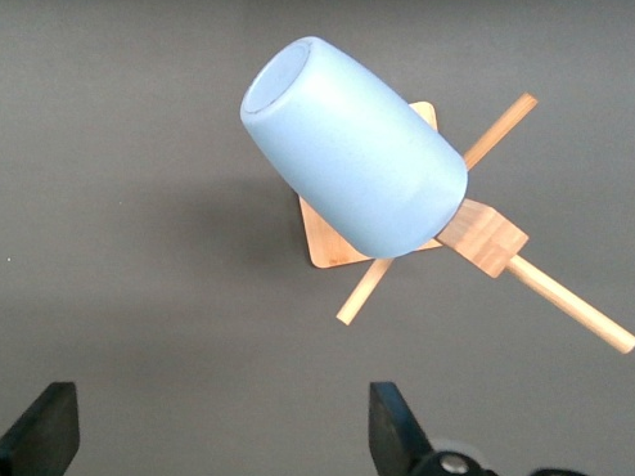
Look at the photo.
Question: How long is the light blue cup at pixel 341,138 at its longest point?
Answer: 12.1 cm

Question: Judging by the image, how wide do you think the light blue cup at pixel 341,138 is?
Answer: 6.8 cm

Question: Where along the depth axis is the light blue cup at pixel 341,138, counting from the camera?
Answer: 22.9 cm

